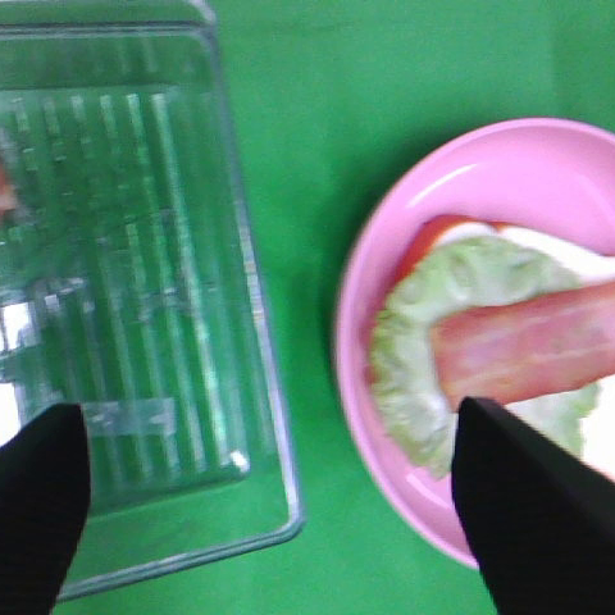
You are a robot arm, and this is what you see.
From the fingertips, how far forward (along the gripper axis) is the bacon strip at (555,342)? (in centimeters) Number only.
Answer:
14.8
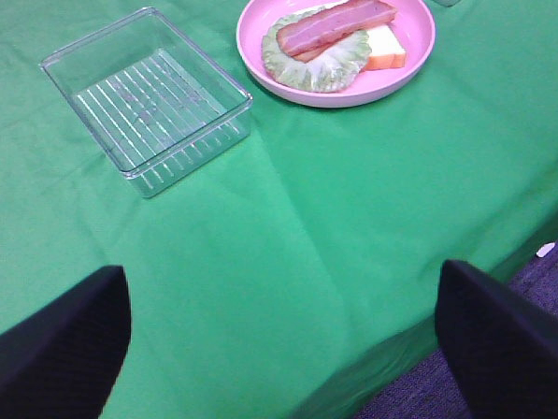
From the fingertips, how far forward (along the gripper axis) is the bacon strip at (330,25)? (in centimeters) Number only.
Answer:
41.1
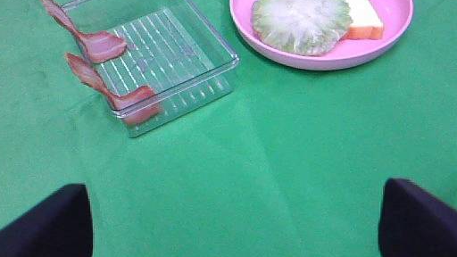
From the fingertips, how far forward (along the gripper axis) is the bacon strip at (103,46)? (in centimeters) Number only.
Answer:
40.5
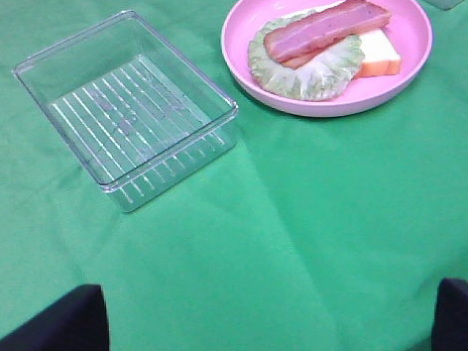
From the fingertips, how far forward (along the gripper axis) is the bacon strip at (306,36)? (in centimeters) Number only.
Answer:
40.4
